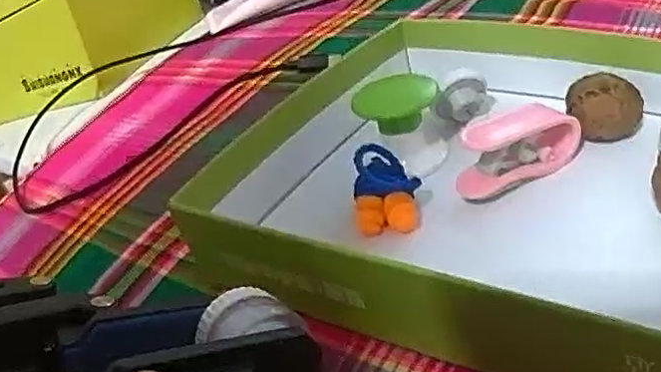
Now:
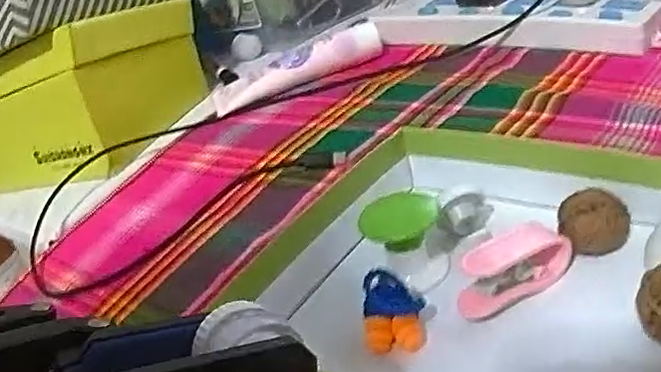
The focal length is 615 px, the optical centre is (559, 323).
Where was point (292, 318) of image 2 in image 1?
[278, 212]
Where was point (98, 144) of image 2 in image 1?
[86, 64]
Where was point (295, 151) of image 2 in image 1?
[290, 57]
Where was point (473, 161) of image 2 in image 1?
[475, 51]
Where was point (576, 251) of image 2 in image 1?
[586, 136]
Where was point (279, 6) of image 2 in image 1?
out of view
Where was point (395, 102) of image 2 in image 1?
[395, 11]
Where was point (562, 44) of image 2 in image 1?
out of view
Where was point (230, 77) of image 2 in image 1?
out of view
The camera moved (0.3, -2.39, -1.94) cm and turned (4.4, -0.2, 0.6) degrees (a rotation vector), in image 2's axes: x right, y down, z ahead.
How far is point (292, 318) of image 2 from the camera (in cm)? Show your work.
Match in image 1: (278, 212)
Lens distortion: too large to triangulate
Depth ≈ 23.8 cm
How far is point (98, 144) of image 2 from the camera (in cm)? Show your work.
Match in image 1: (86, 64)
Lens distortion: too large to triangulate
Depth ≈ 35.3 cm
